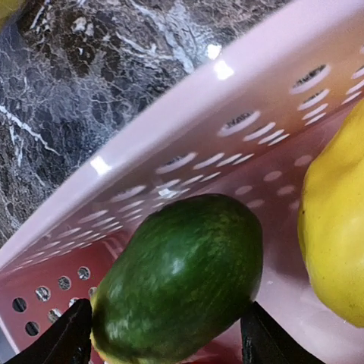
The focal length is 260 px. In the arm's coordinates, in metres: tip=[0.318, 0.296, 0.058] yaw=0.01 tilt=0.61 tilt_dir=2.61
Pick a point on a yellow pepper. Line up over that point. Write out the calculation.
Yellow pepper: at (359, 220)
Going straight down, the gripper lands at: (166, 314)
Error right in the image ≈ 0.057 m
Error up in the image ≈ 0.050 m
Image right, in the arm's axes = (cos(yaw), sin(yaw)) = (cos(0.01), sin(0.01)) = (1.000, 0.010)
Image up, in the arm's axes = (-sin(yaw), cos(yaw)) = (-0.010, 1.000)
Move = error right × image right + error up × image up = 0.057 × (1.000, 0.010) + 0.050 × (-0.010, 1.000) = (0.057, 0.051) m
New position = tip + move = (0.318, 0.296) + (0.057, 0.051) = (0.375, 0.347) m
Length of the move = √(0.057² + 0.051²) = 0.076 m
Lined up to begin with (within 0.02 m)? 0.076 ≥ 0.02, so no
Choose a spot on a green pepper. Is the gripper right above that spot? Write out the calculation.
Green pepper: at (181, 277)
Going straight down, the gripper lands at: (166, 314)
Error right in the image ≈ 0.013 m
Error up in the image ≈ 0.028 m
Image right, in the arm's axes = (cos(yaw), sin(yaw)) = (cos(0.01), sin(0.01)) = (1.000, 0.010)
Image up, in the arm's axes = (-sin(yaw), cos(yaw)) = (-0.010, 1.000)
Move = error right × image right + error up × image up = 0.013 × (1.000, 0.010) + 0.028 × (-0.010, 1.000) = (0.013, 0.028) m
New position = tip + move = (0.318, 0.296) + (0.013, 0.028) = (0.331, 0.324) m
Length of the move = √(0.013² + 0.028²) = 0.031 m
Lined up (within 0.02 m)? 0.031 ≥ 0.02, so no
